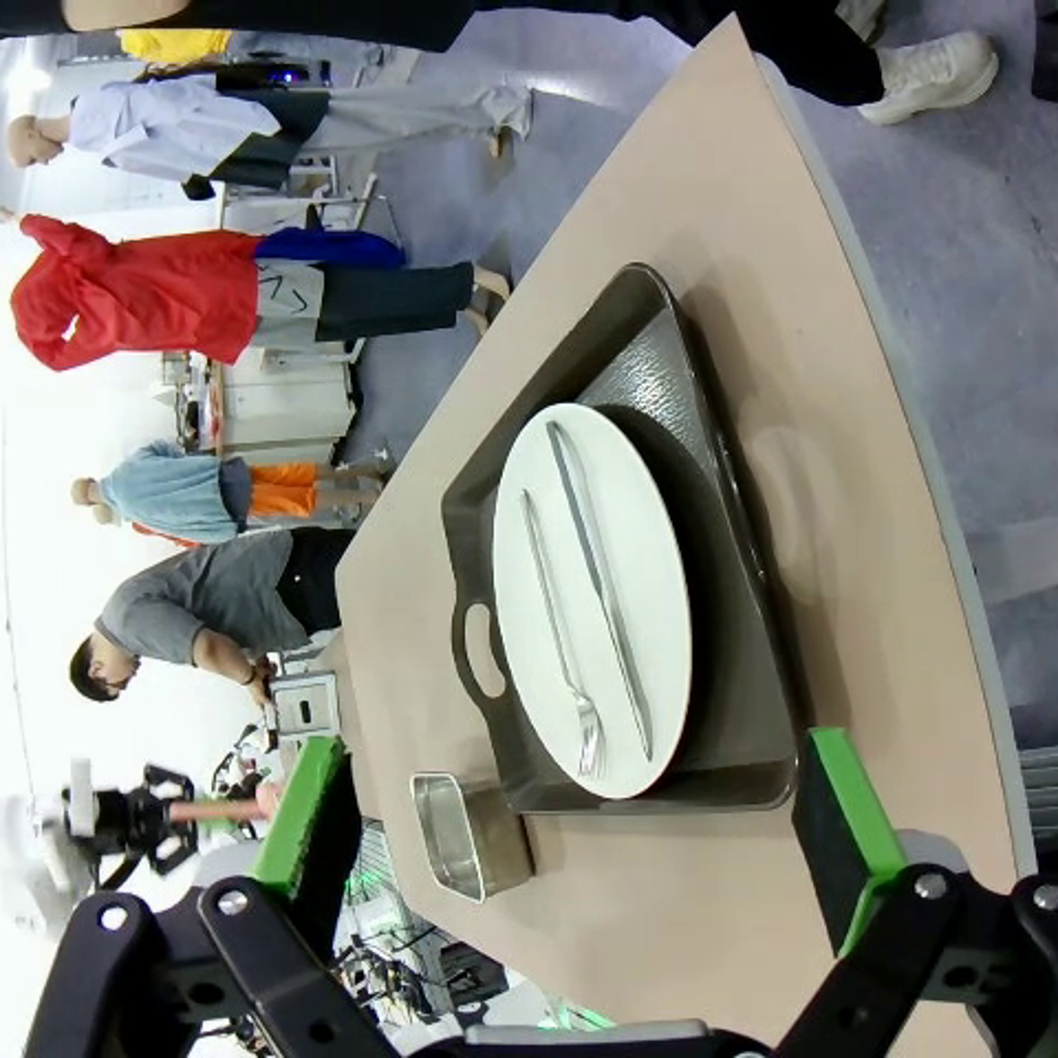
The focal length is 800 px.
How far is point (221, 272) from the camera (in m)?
1.976
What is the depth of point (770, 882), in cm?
40.7
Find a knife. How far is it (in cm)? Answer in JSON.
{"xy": [563, 450], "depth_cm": 51.9}
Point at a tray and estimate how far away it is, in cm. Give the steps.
Position in the image: (627, 362)
Endpoints: (551, 359), (657, 811)
Apparent size = √((657 − 551)² + (811 − 359)²) = 464 px
True size ≈ 29.4 cm
Depth = focal length × true size / apparent size = 800 × 29.4 / 464 = 50.7 cm
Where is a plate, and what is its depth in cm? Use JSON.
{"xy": [631, 519], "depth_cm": 45.7}
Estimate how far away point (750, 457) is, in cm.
39.2
